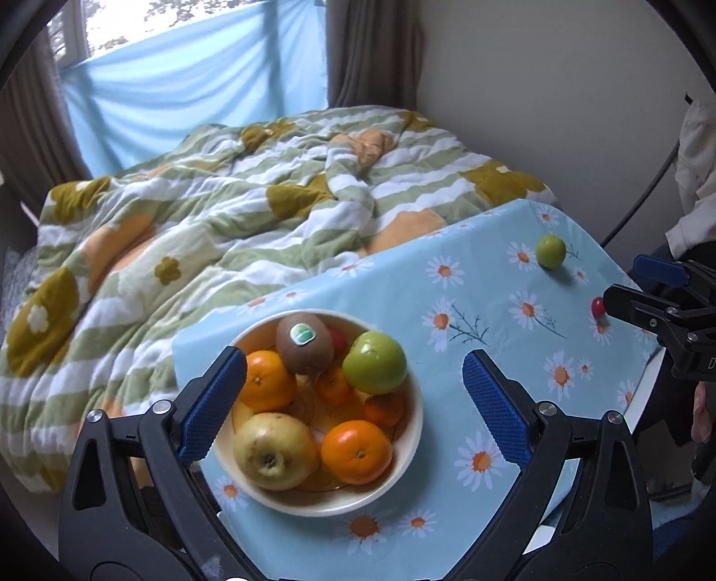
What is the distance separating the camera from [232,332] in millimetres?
294

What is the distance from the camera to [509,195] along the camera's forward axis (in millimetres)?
625

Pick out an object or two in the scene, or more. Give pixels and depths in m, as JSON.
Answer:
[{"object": "kiwi", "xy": [304, 342], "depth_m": 0.223}]

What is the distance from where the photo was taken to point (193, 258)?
55.5 centimetres

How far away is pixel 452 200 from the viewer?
2.179 ft

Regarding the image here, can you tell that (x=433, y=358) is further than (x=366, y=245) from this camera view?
No

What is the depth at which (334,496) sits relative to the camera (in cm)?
18.2

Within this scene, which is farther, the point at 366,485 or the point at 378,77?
the point at 378,77

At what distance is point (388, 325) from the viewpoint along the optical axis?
30.7 cm

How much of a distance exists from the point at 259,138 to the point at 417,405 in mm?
1010

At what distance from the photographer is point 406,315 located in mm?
315

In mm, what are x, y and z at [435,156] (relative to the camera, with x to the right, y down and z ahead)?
(270, -397, 853)

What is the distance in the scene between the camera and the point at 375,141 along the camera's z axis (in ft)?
2.82

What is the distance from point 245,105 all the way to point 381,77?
2.311ft

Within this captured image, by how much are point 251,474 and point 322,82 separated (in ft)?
5.21

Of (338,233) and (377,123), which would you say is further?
(377,123)

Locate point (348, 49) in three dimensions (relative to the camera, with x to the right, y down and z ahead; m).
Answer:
(-0.037, -1.058, 0.989)

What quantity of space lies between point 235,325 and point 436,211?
1.750 feet
